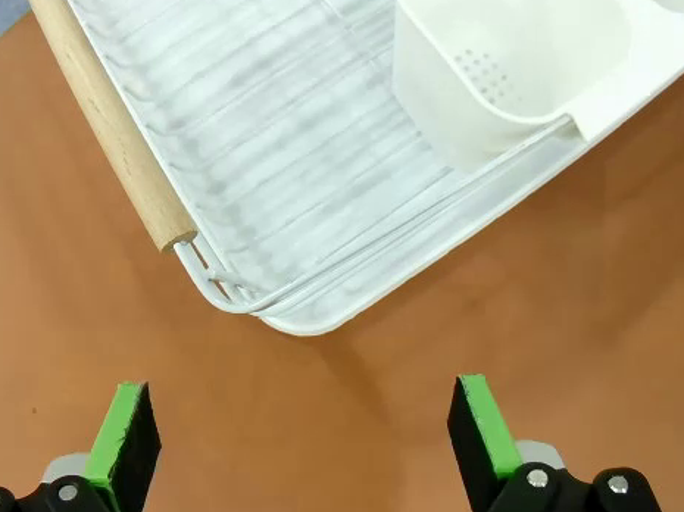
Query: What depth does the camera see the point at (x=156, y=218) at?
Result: Around 6.2 inches.
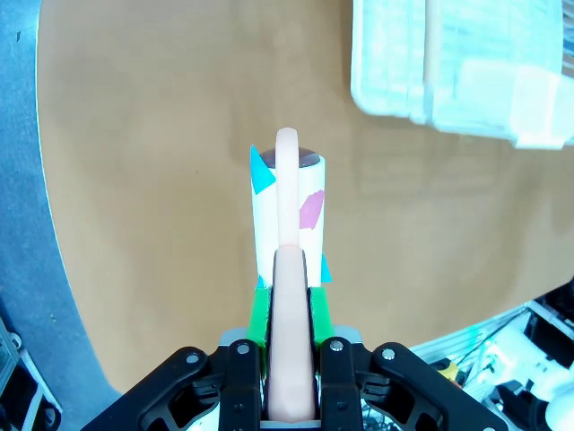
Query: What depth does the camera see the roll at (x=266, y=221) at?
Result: Around 7.0 inches.
